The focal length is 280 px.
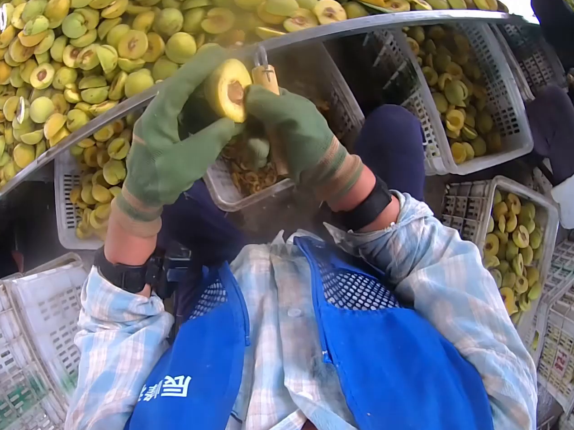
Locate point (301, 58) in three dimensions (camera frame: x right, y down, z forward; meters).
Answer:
(0.051, -0.415, 0.657)

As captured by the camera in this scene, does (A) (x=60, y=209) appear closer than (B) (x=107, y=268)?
No

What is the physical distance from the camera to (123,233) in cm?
22.7

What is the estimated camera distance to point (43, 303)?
15.70 inches

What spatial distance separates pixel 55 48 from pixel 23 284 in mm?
498

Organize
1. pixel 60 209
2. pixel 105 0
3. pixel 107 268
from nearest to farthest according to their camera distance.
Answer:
pixel 107 268 < pixel 105 0 < pixel 60 209

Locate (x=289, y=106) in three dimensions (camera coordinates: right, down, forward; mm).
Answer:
(4, -99, 243)

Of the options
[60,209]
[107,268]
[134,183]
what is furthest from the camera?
[60,209]

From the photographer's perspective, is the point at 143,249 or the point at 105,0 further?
the point at 105,0

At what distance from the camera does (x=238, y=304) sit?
232 millimetres

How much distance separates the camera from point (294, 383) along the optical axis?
16.2cm

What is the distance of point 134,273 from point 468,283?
13.33 inches

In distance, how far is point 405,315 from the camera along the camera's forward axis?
0.222 metres

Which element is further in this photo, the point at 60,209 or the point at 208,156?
the point at 60,209

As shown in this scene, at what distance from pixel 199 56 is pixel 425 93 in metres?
0.542

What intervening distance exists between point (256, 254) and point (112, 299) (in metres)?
0.166

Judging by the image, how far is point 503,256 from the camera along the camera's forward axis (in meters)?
0.589

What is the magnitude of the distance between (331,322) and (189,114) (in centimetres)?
22.3

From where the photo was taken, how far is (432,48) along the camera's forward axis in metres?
0.619

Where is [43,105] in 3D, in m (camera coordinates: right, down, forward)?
(-0.491, -0.234, 0.374)

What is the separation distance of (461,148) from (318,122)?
58.6cm

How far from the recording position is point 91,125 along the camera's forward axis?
1.320 ft

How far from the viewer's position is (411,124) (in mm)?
380
